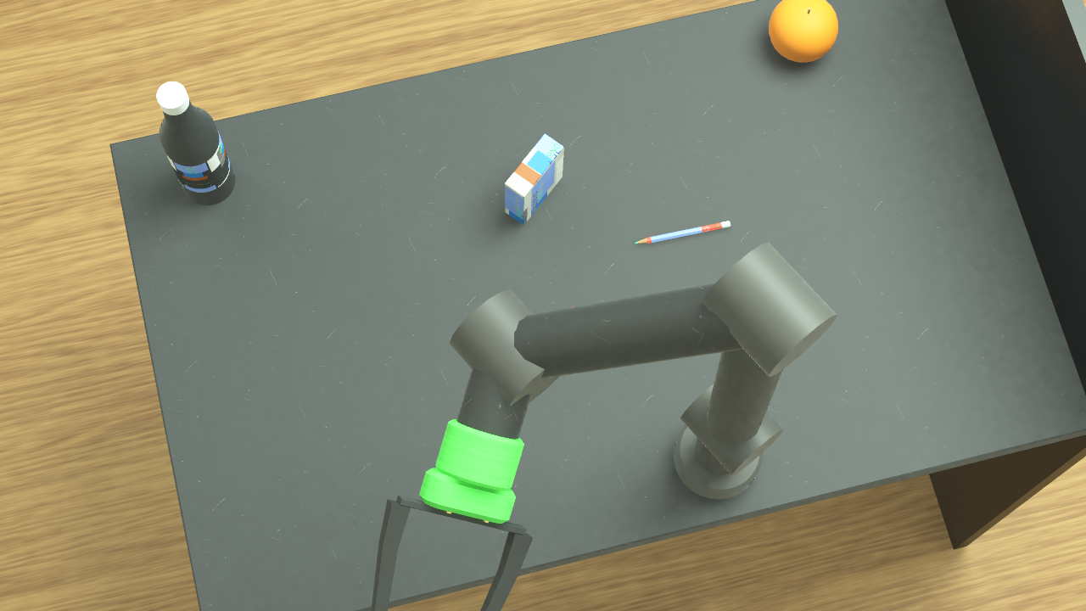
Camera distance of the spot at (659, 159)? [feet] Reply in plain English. 6.7ft or so.
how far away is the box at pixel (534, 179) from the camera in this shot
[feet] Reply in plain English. Estimated at 6.4ft.
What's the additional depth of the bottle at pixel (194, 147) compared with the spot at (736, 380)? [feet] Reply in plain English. The gap is 1.2ft.
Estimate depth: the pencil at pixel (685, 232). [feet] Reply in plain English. I'd say 6.6ft.
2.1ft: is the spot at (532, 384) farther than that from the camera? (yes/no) yes
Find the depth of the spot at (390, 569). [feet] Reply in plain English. Estimated at 4.9ft.
